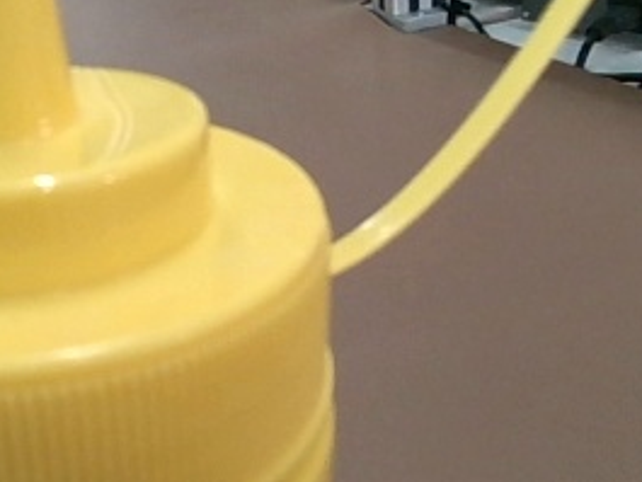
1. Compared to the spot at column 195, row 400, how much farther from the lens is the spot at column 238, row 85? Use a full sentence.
The difference in camera distance, the spot at column 238, row 85 minus the spot at column 195, row 400, is 58.8 cm.
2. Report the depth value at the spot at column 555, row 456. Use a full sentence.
The z-distance from the camera to the spot at column 555, row 456 is 30.7 cm.
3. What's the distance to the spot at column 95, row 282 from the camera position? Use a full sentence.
The scene depth at the spot at column 95, row 282 is 7.9 cm.
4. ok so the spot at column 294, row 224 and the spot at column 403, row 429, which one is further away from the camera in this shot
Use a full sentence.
In terms of distance to the camera, between the spot at column 294, row 224 and the spot at column 403, row 429 the larger belongs to the spot at column 403, row 429.
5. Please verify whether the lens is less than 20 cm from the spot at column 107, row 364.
Yep
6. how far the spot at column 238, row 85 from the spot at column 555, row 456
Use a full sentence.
A string stretched from the spot at column 238, row 85 to the spot at column 555, row 456 would measure 42.1 cm.
